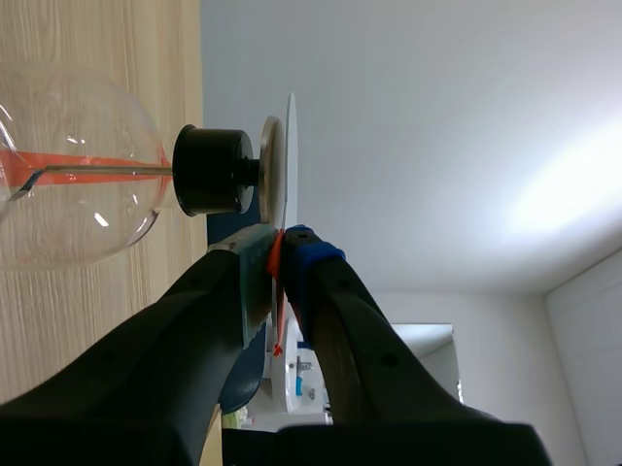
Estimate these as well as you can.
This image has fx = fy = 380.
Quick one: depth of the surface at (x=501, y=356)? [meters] roughly 2.481 meters
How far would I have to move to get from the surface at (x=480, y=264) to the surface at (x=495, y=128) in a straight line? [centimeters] roughly 115.1 centimeters
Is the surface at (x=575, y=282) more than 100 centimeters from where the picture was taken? yes
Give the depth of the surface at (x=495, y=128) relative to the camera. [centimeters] roughly 130.5 centimeters
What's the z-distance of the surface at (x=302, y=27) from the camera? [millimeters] roughly 992 millimeters
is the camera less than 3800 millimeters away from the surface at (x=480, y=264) yes
